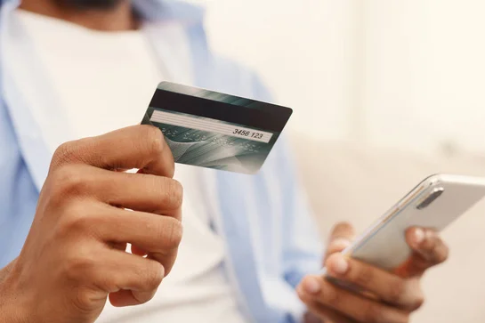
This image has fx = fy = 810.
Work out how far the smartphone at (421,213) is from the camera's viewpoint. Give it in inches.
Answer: That's 24.5 inches.
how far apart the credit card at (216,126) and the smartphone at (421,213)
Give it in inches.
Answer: About 8.3 inches.
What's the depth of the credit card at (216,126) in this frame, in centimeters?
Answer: The credit card at (216,126) sits about 48.3 centimeters away.
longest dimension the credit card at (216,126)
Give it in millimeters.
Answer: Estimated 78 millimeters.
